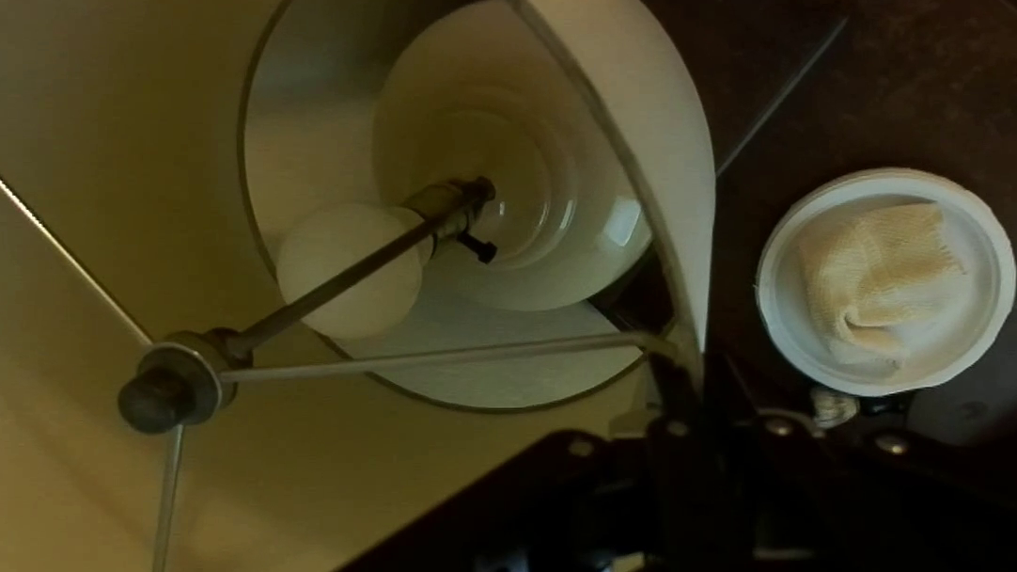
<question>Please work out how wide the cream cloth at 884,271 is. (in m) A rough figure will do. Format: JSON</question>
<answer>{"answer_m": 0.16}</answer>
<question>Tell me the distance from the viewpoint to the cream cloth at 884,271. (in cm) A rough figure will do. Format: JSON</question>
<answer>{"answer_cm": 72}</answer>
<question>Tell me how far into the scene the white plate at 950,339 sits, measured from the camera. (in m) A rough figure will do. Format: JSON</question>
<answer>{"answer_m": 0.76}</answer>
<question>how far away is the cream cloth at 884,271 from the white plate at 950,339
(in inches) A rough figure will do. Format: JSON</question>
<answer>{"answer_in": 5}</answer>
